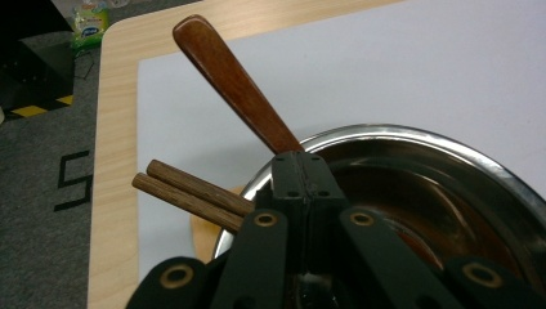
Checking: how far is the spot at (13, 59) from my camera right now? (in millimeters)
It's 1001 millimeters away.
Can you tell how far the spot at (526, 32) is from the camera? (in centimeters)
Close to 20.5 centimeters.
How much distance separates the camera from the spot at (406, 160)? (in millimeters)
The camera is 128 millimeters from the spot at (406, 160).
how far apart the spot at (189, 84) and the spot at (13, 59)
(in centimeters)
roughly 121.2 centimeters
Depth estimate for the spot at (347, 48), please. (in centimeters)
About 21.4 centimeters from the camera.
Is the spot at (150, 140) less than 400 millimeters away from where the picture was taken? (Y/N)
Y.
